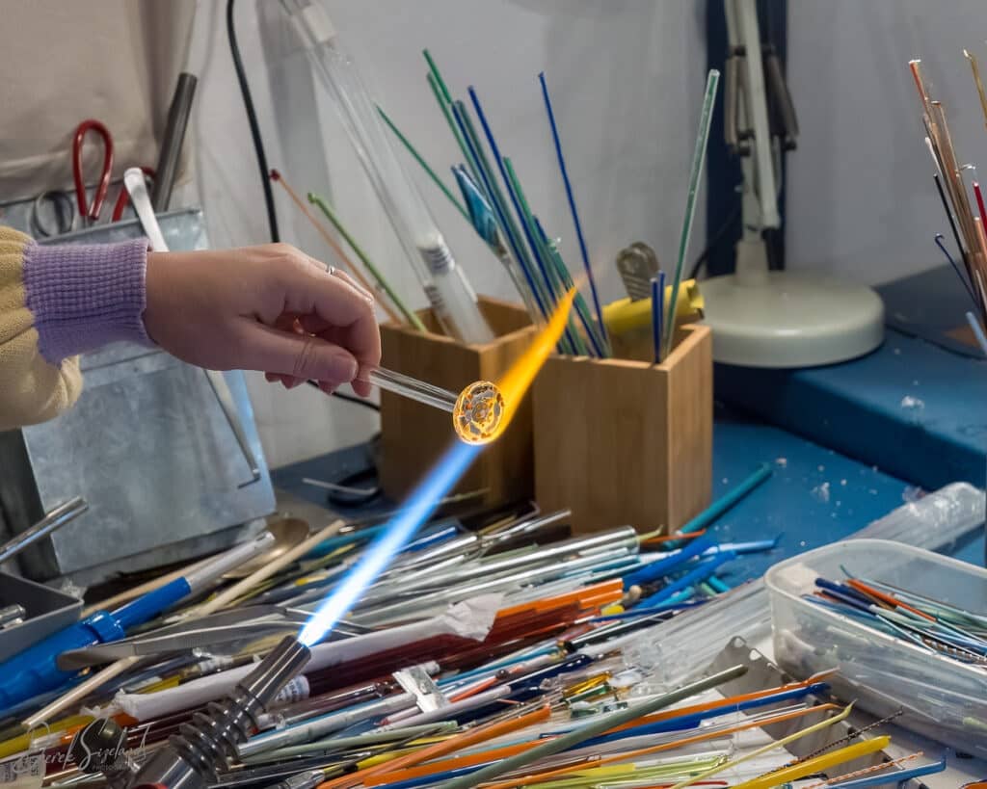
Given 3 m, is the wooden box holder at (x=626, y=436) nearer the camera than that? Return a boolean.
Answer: true
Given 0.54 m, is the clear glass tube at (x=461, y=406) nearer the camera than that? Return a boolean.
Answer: false
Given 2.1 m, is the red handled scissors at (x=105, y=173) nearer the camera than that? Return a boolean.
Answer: true
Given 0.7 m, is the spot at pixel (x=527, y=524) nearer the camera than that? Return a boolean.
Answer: false
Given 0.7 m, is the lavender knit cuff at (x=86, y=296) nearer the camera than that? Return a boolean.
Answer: false
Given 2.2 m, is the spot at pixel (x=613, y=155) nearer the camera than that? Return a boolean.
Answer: true
